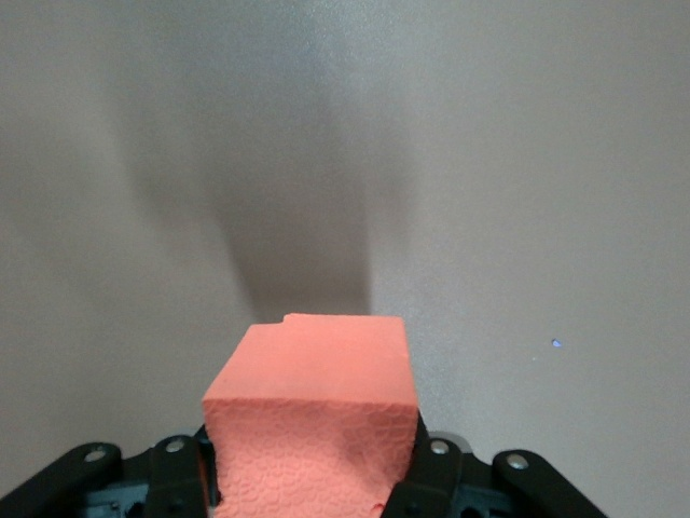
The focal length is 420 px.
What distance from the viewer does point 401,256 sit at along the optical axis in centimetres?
22.6

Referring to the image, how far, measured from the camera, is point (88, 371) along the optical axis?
0.24m

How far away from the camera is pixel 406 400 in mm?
115

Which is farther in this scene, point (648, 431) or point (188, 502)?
point (648, 431)

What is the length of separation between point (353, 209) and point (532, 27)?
0.12m

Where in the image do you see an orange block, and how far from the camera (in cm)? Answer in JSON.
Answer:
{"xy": [314, 416], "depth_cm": 11.4}

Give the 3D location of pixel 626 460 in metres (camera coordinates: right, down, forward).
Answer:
(0.171, 0.120, 0.254)

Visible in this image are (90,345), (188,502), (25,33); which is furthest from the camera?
(90,345)

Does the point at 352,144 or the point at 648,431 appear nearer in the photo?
the point at 352,144

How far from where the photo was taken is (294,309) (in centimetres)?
23.3

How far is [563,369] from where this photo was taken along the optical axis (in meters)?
0.24

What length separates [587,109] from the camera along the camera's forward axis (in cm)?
20.9

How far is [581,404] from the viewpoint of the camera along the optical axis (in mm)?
245

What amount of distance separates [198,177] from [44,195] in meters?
0.08

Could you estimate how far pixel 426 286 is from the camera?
0.23 m

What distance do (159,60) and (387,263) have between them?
0.504 feet

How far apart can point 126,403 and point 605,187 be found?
29.4 cm

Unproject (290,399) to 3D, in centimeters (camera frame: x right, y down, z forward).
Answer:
(-1.6, 3.7, 11.3)
